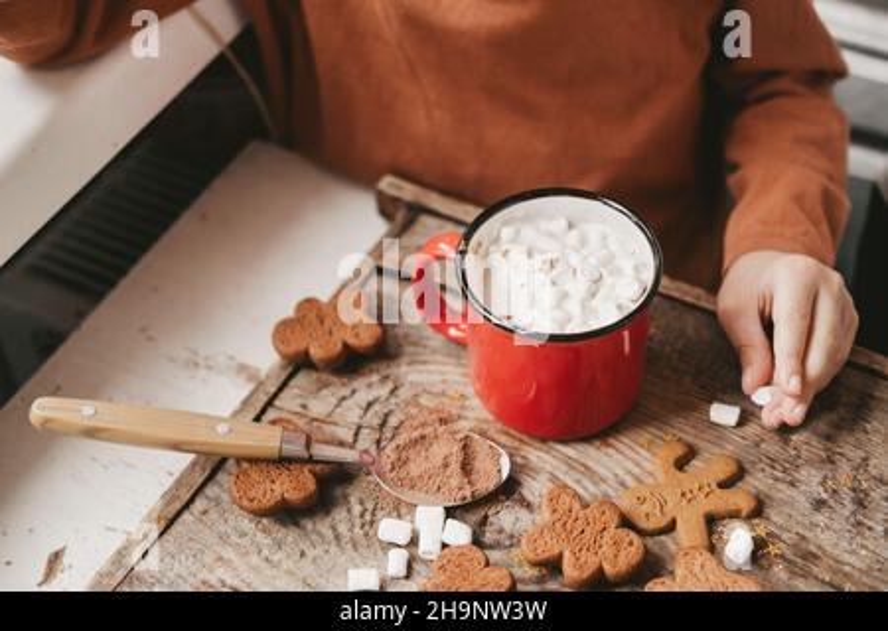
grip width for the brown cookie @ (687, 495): 6 centimeters
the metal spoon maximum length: 20 centimeters
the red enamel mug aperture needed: 10 centimeters
